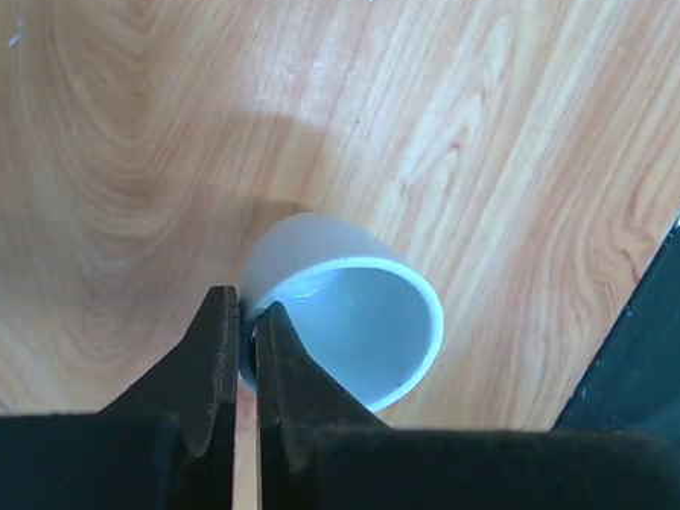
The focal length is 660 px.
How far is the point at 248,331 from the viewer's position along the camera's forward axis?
0.125 metres

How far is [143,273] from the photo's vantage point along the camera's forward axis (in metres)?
0.183

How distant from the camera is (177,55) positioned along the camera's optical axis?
15.6cm

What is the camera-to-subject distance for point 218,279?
189mm

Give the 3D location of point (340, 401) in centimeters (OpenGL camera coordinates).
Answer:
(0.0, -1.9, -8.9)

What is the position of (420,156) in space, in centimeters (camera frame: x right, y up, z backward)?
(2.2, 2.7, -18.6)

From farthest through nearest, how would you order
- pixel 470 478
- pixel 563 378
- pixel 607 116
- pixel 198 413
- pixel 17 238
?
pixel 563 378 → pixel 607 116 → pixel 17 238 → pixel 198 413 → pixel 470 478

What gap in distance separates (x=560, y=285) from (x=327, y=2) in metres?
0.118

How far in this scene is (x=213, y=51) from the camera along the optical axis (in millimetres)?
158

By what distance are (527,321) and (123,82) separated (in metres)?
0.147

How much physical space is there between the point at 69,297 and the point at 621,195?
0.545 feet

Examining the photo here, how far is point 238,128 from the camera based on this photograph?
0.169m

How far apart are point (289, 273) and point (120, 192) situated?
0.064 metres

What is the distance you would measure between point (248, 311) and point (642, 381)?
174mm

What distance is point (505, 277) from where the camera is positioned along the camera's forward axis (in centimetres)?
21.4

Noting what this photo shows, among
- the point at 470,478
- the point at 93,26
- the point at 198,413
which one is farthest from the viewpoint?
the point at 93,26

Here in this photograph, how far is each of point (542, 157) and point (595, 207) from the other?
1.05 inches

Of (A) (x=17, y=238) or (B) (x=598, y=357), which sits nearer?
(A) (x=17, y=238)

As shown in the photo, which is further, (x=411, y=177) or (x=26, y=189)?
(x=411, y=177)

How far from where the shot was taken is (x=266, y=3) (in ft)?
0.511

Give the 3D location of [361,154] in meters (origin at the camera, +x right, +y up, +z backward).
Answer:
(0.005, 0.028, -0.181)

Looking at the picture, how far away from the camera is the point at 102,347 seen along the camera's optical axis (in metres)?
0.191

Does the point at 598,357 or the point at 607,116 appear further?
the point at 598,357
